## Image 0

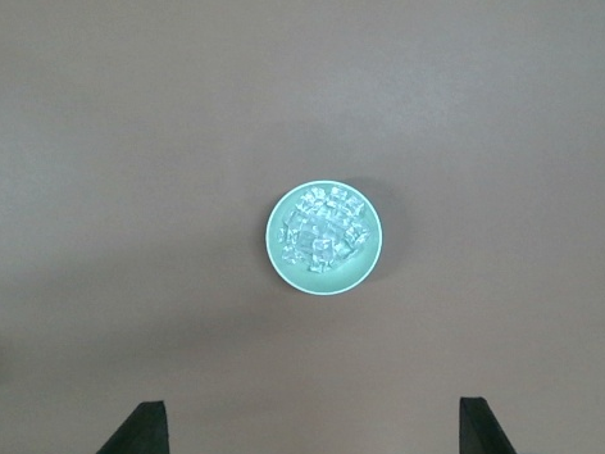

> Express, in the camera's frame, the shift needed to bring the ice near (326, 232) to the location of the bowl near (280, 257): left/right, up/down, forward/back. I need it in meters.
0.055 metres to the left, 0.029 metres down, 0.006 metres back
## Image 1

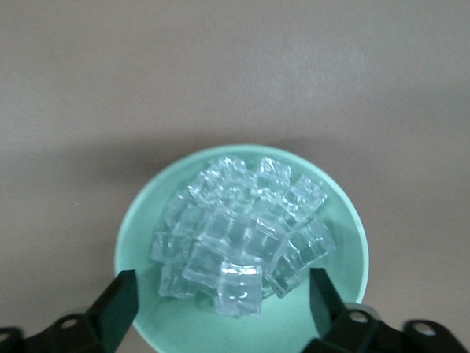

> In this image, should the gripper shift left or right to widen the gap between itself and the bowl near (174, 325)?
Right
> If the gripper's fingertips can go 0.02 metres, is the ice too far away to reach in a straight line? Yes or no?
Yes
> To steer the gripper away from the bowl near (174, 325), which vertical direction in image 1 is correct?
Up
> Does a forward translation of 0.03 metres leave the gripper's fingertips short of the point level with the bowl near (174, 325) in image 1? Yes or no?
No
